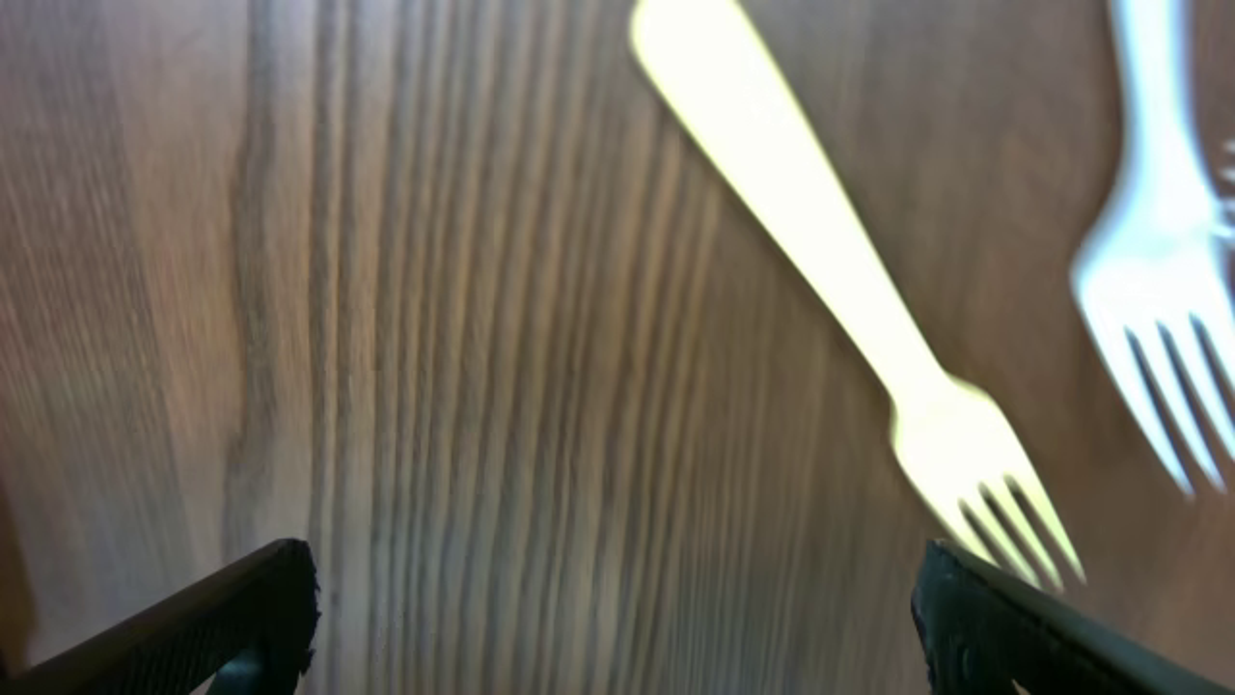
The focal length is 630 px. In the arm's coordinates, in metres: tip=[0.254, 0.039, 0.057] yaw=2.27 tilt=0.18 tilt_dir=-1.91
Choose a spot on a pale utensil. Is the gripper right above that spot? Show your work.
Pale utensil: pixel (701, 51)
Going straight down, the gripper lands at: (639, 404)
Error right in the picture ≈ 0.012 m
Error up in the picture ≈ 0.081 m
Picture right, in the arm's axes = (cos(yaw), sin(yaw)) = (cos(2.27), sin(2.27)) = (-0.644, 0.765)
Picture up, in the arm's axes = (-sin(yaw), cos(yaw)) = (-0.765, -0.644)
Move = error right × picture right + error up × picture up = 0.012 × (-0.644, 0.765) + 0.081 × (-0.765, -0.644) = (-0.070, -0.043) m
Goal = tip + move = (0.254, 0.039) + (-0.070, -0.043) = (0.184, -0.004) m
Length of the move = √((-0.070)² + (-0.043)²) = 0.082 m
Lined up (within 0.02 m)? 0.082 ≥ 0.02, so no
